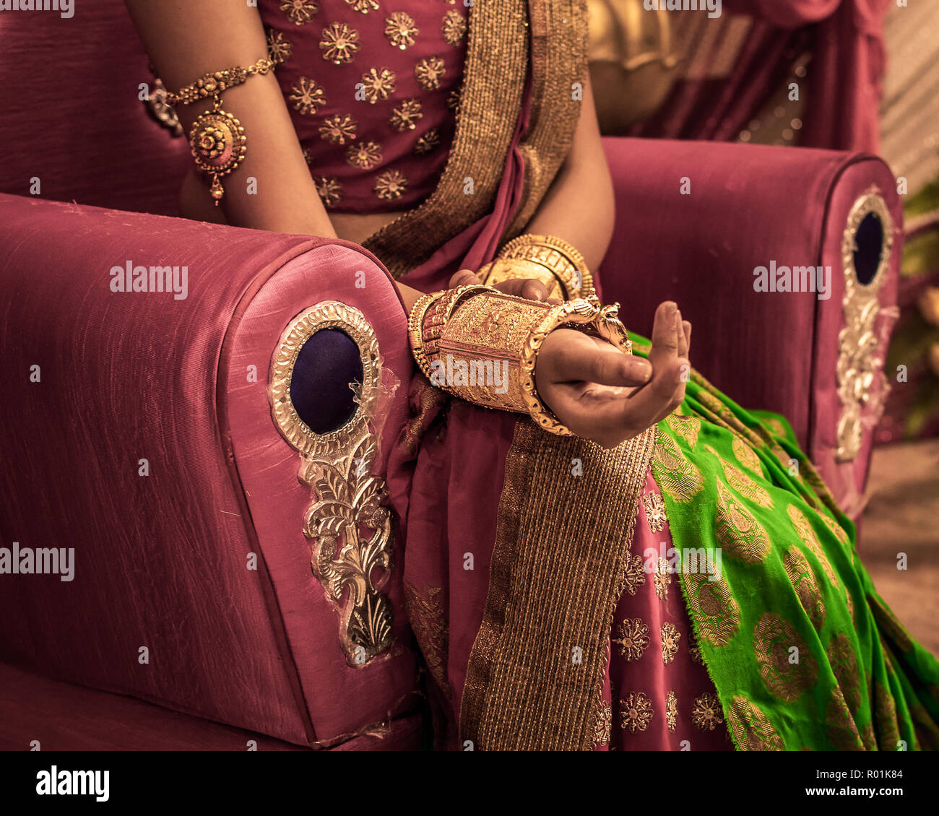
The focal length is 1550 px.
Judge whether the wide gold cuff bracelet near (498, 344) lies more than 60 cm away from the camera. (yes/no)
Yes

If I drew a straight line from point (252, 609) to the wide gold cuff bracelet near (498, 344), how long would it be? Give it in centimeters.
I'd say 20.3 cm.

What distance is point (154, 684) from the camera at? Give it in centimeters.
Maybe 93.5 cm.

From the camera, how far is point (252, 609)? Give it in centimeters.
That's 86.7 cm.

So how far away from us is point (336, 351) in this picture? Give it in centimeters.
86.7 cm from the camera.

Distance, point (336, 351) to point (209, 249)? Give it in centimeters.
Roughly 8.9 cm.

